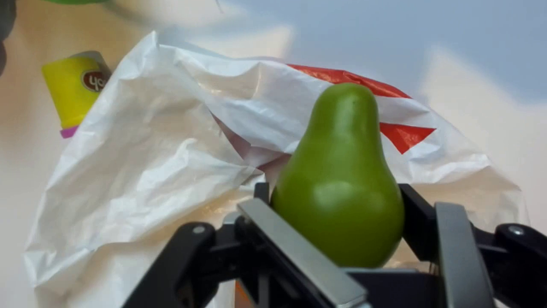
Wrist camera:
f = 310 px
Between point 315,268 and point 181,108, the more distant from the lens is point 181,108.
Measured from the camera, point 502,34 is twenty-three centimetres away.
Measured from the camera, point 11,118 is twenty-nine centimetres away.
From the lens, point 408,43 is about twenty-three centimetres away.
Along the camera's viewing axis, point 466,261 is nine centimetres out.
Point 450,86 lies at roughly twenty-four centimetres from the camera.
